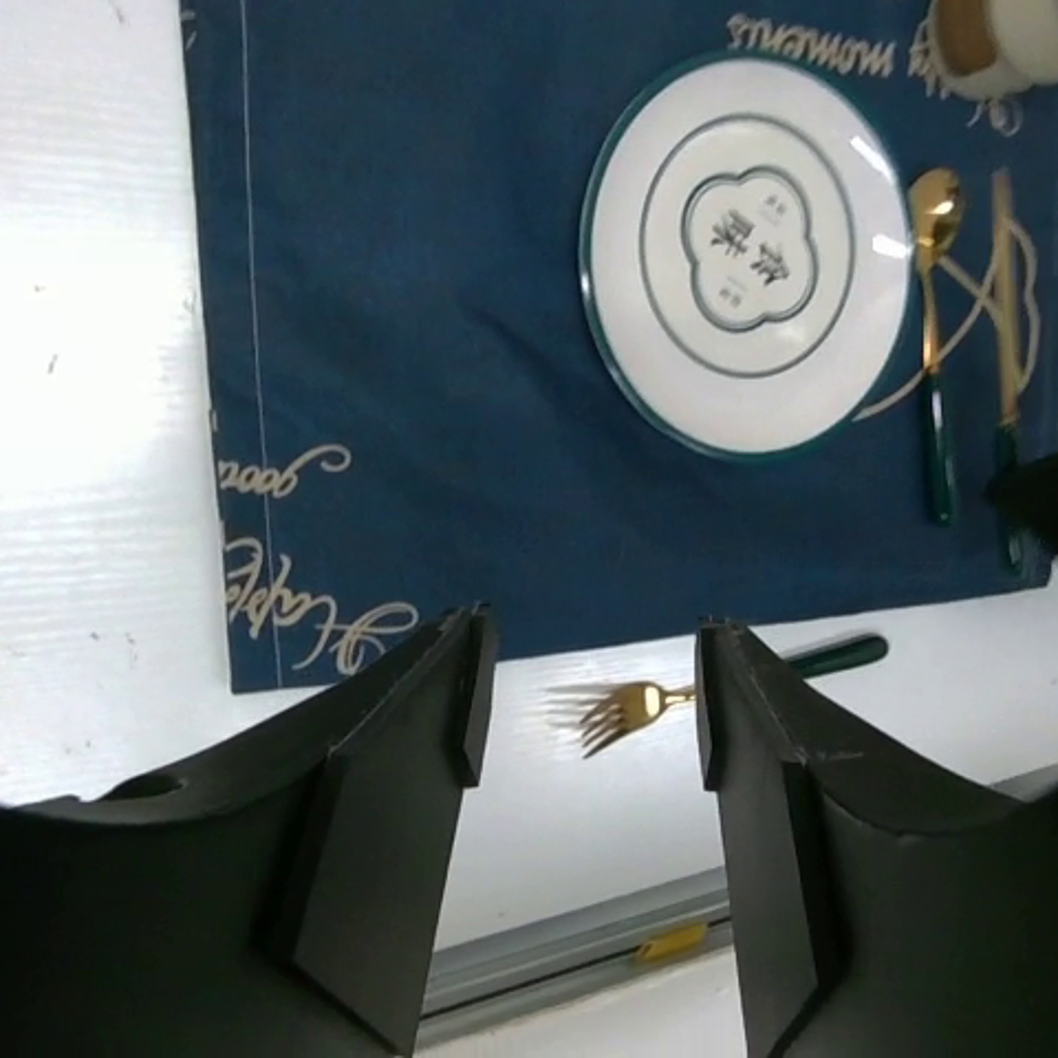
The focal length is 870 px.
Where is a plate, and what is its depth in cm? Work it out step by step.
Pixel: (743, 230)
Opposite edges: (746, 58), (746, 457)
Span in pixels = 457 - 58 = 399 px
Actual span ~ 17.8 cm
Distance = focal length * actual span / span in pixels = 870 * 17.8 / 399 = 38.8 cm
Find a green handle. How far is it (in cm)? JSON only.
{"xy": [856, 651], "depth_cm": 47.0}
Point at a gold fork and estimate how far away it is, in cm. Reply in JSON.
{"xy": [627, 706], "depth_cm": 42.3}
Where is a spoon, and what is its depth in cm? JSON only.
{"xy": [935, 199], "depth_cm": 44.0}
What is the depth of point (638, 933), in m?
0.448
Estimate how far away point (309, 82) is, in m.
0.315
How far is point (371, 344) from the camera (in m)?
0.339
